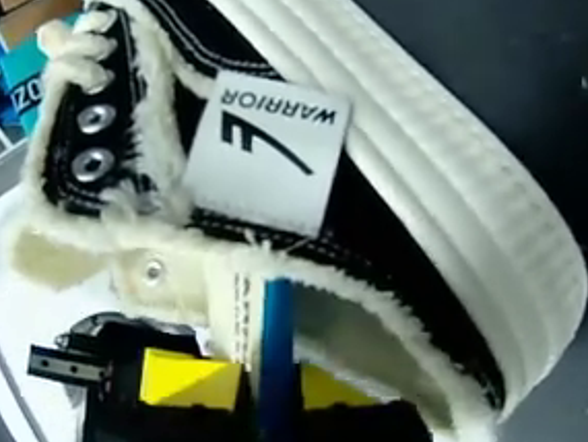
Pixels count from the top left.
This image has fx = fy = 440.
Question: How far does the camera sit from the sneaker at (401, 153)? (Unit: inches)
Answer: 3.8 in

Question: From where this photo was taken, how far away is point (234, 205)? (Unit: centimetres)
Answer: 9.8 cm

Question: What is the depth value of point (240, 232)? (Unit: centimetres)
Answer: 9.5 cm

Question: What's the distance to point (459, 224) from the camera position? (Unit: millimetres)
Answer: 90 mm

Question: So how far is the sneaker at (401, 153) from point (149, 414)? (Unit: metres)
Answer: 0.076 m

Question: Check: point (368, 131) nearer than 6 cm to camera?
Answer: no

